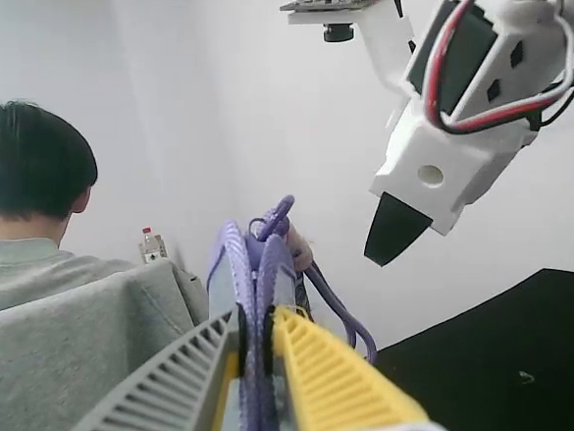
(1) Estimate the real-world distance between the surface at <450, 379> and the surface at <490, 311>.
1. 25.5 cm 2. 9.0 cm 3. 15.2 cm
Solution: 3. 15.2 cm
(2) How far off is the surface at <415, 390> from the surface at <449, 352>?
1. 11.7 cm 2. 7.3 cm
Solution: 2. 7.3 cm
(3) How far away from the viewer does the surface at <449, 352> sit?
1. 90.9 cm 2. 25.1 cm 3. 47.7 cm 4. 173.1 cm
Solution: 3. 47.7 cm
(4) If you measured straight from the surface at <475, 381> to the surface at <512, 366> with a ruler, what would you get?
1. 4.0 cm 2. 6.1 cm
Solution: 1. 4.0 cm
